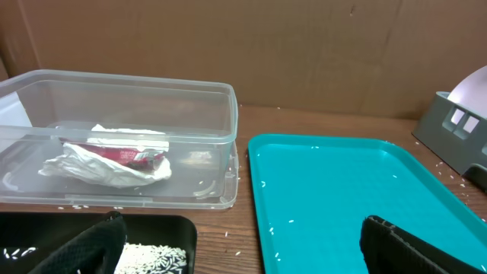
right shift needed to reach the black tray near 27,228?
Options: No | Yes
No
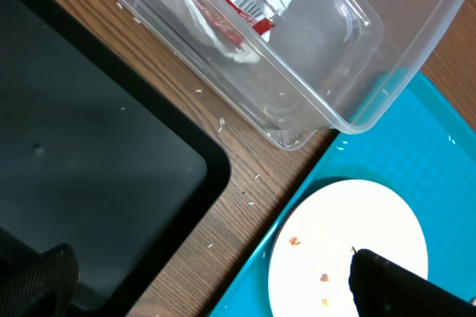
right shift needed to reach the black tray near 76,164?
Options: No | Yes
No
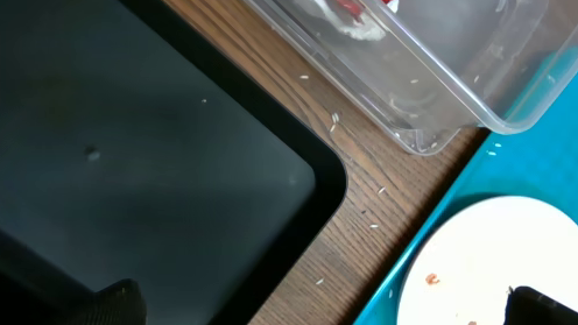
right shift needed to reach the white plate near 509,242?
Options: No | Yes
Yes
